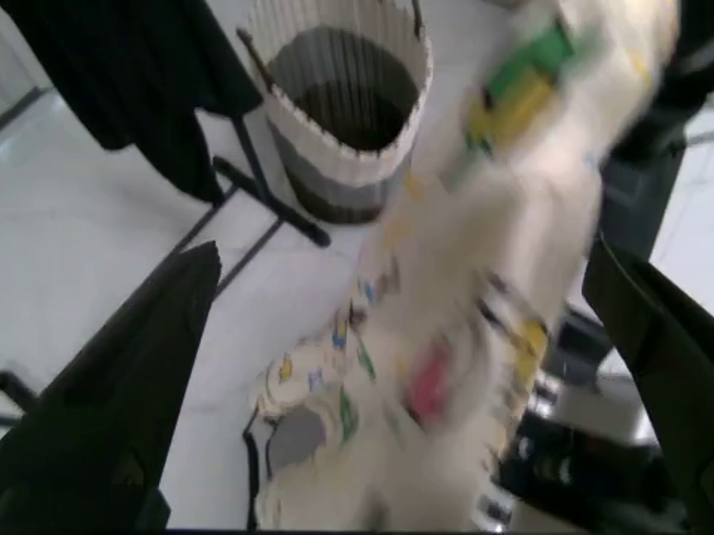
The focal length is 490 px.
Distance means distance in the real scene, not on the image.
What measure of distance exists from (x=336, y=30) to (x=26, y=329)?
1040 mm

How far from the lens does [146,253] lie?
1252mm

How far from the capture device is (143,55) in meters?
0.599

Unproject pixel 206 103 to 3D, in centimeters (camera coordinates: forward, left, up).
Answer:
(63.1, 19.6, 21.4)

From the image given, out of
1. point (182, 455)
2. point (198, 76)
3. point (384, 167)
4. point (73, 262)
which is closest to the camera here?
point (198, 76)

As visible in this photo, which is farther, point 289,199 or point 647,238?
point 289,199

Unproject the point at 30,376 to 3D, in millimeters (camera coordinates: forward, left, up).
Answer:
(1127, 760, -255)

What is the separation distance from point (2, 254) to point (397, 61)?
43.35 inches

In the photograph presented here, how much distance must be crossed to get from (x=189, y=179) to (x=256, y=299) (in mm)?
432

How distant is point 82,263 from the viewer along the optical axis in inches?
48.76

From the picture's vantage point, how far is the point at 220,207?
1.298 meters

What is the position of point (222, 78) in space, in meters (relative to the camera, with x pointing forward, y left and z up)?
(0.592, 0.164, 0.232)

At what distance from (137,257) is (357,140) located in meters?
0.667

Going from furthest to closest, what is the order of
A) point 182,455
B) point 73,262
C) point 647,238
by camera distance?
point 73,262, point 182,455, point 647,238

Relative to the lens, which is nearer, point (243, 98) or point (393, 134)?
point (243, 98)

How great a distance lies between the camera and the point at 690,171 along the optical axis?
1296mm

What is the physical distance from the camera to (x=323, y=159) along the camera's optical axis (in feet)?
2.930

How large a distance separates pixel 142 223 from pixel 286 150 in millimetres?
523

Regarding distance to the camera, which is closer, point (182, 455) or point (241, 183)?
point (182, 455)

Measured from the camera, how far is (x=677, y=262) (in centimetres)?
119.5

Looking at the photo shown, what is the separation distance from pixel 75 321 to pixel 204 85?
838 mm

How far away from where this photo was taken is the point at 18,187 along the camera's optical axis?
1322 millimetres

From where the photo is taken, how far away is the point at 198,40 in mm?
557
